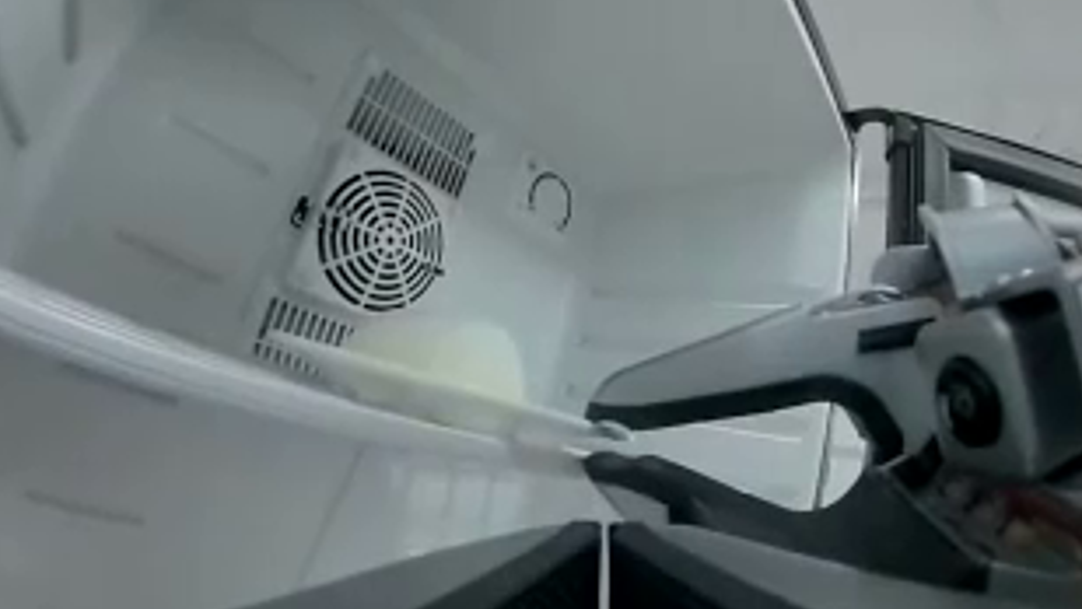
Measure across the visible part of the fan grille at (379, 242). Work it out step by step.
True span ≈ 8.1 cm
Edge pixels: (379, 169), (379, 309)
Apparent span = 309 - 169 = 140 px
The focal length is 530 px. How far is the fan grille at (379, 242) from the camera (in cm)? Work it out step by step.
Distance = focal length × true span / apparent span = 530 × 8.1 / 140 = 30.7 cm
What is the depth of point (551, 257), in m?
0.41
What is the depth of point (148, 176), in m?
0.20
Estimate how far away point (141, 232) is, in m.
0.20
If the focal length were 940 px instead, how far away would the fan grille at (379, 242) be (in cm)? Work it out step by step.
Distance = focal length × true span / apparent span = 940 × 8.1 / 140 = 54.4 cm
